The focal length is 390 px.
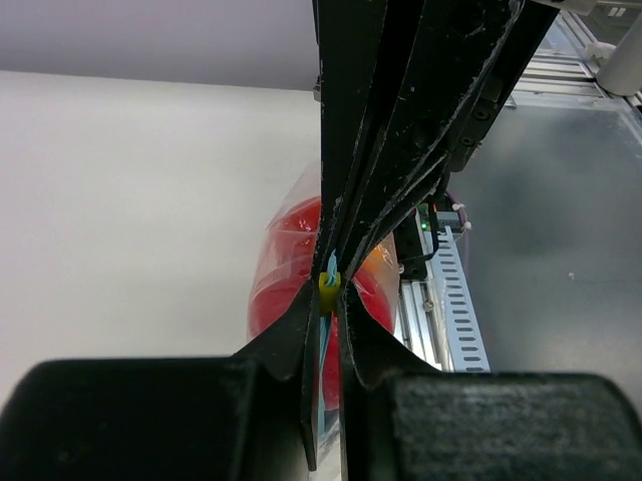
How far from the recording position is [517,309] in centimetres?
45.1

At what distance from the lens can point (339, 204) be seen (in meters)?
0.138

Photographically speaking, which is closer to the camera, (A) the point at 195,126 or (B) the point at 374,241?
(B) the point at 374,241

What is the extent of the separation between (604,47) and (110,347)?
1038 millimetres

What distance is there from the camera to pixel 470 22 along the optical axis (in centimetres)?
9.4

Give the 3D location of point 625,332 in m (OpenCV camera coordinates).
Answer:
(0.346, 0.105, 0.448)

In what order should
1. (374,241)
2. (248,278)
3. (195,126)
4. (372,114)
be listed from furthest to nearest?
(195,126)
(248,278)
(374,241)
(372,114)

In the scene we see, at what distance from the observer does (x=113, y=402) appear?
0.106 feet

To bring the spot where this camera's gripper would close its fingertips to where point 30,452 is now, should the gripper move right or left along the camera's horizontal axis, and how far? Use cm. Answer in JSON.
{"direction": "left", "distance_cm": 2.4}

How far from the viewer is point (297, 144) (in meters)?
0.571

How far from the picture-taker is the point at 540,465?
29 millimetres

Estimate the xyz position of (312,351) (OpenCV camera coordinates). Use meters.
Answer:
(-0.003, 0.023, 0.083)

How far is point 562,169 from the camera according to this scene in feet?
1.981

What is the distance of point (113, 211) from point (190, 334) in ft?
0.623

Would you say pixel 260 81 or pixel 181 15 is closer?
pixel 181 15

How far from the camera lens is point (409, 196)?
0.169 meters

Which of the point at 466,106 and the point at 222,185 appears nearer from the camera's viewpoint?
the point at 466,106

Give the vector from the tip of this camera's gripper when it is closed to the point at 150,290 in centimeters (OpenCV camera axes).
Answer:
(-18.8, 3.3, 26.7)

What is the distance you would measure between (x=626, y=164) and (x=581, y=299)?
0.308 metres

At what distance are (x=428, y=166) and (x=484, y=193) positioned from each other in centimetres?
44.5

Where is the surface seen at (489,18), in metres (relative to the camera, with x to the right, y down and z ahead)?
(0.039, -0.053, 0.092)

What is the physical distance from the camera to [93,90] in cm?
59.2

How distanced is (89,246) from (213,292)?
0.153 m

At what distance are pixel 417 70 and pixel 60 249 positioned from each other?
0.460 m

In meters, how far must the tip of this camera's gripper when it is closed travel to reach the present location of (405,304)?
0.310

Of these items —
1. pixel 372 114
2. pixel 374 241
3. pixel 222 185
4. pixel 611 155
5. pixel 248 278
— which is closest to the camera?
pixel 372 114

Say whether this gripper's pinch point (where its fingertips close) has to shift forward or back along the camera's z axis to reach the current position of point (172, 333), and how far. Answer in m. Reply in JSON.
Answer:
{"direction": "forward", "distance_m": 0.243}
